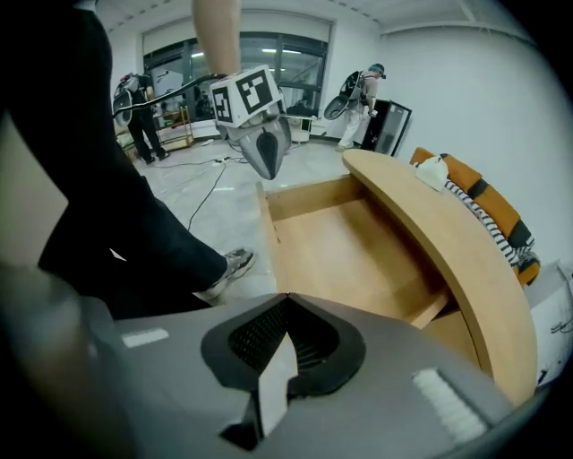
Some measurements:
<question>Point to a shoe, then give the depth in centimeters.</question>
<answer>(232, 264), 47.1 centimeters</answer>
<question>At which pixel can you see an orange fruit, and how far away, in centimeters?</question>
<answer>I don't see the orange fruit anywhere in the frame.</answer>
